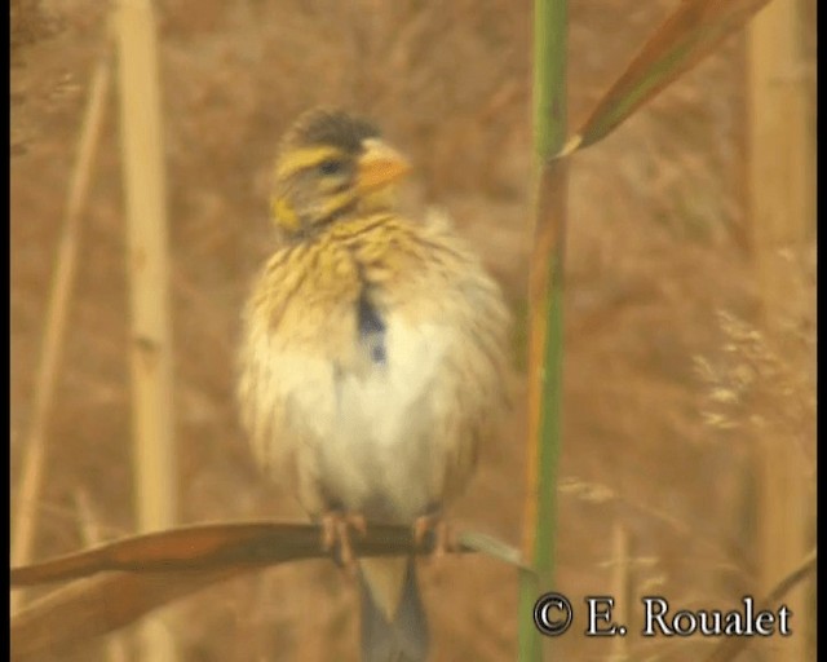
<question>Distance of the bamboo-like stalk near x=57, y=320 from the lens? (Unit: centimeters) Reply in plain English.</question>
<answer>The range from the camera to the bamboo-like stalk near x=57, y=320 is 62.3cm.</answer>
